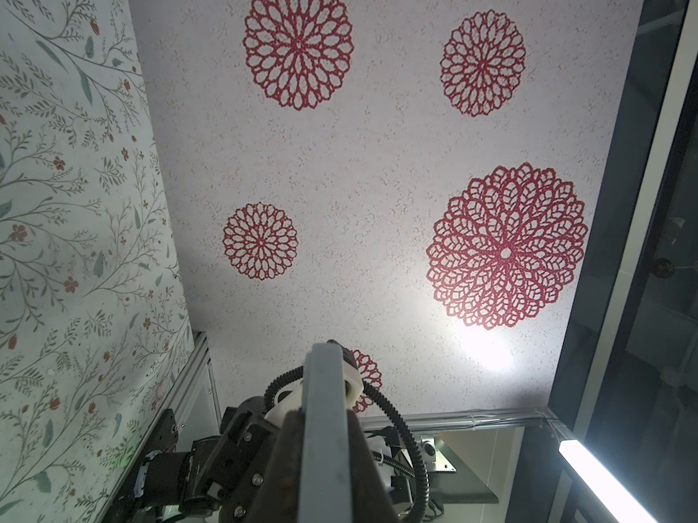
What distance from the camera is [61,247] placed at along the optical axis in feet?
0.965

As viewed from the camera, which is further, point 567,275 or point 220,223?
point 567,275

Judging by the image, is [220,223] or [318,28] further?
[220,223]

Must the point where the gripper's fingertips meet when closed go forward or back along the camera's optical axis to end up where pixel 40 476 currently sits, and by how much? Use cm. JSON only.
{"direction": "forward", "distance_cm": 16.5}

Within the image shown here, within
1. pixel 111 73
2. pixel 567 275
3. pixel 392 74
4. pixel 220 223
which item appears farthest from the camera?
pixel 567 275

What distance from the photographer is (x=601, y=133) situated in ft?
2.256

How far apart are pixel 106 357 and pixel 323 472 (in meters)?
0.434

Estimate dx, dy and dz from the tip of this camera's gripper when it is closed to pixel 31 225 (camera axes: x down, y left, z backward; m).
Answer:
(-0.083, 0.305, -0.167)

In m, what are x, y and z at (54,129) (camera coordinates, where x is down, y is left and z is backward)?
(-0.137, 0.324, -0.291)

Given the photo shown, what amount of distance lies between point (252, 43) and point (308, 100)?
13.8cm

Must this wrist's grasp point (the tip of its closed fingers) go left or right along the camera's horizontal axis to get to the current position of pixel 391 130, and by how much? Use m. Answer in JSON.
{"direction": "right", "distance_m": 0.096}

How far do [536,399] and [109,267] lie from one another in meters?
1.078

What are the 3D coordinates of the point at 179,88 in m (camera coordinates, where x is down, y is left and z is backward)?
(-0.318, 0.333, -0.543)

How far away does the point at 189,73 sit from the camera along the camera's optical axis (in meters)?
0.539

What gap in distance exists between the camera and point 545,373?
0.879m

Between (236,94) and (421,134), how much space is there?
0.385 meters

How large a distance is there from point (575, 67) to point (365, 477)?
0.835m

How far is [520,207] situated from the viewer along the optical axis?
714 mm

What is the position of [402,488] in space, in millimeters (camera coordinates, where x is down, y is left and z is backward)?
(54, -13, -77)

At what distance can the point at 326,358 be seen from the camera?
0.094 m

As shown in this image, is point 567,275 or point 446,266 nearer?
point 446,266

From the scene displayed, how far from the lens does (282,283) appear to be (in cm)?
69.3

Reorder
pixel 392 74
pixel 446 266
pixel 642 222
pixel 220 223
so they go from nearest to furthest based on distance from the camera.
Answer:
1. pixel 392 74
2. pixel 220 223
3. pixel 446 266
4. pixel 642 222

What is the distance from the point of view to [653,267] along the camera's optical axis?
1.887m

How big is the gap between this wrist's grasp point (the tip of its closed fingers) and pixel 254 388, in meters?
0.773

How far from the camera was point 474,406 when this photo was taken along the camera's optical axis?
34.87 inches

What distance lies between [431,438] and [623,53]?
3.102 ft
